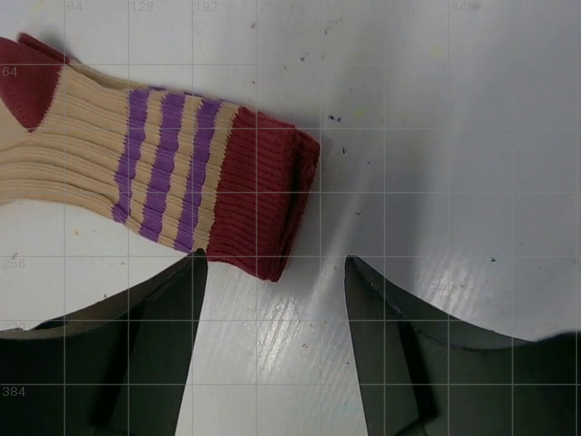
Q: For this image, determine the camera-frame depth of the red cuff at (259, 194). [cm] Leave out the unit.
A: 16.8
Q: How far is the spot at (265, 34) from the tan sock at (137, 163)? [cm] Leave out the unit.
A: 9.4
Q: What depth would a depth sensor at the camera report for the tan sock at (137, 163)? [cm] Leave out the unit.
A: 18.8
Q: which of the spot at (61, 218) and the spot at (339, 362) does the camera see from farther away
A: spot at (61, 218)
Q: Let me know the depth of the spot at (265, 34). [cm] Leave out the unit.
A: 17.6
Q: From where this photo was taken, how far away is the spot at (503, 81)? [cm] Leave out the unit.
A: 15.0
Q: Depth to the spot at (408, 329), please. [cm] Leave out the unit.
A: 7.6
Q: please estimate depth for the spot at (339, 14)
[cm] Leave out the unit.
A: 16.6
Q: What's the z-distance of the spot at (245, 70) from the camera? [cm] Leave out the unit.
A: 18.0
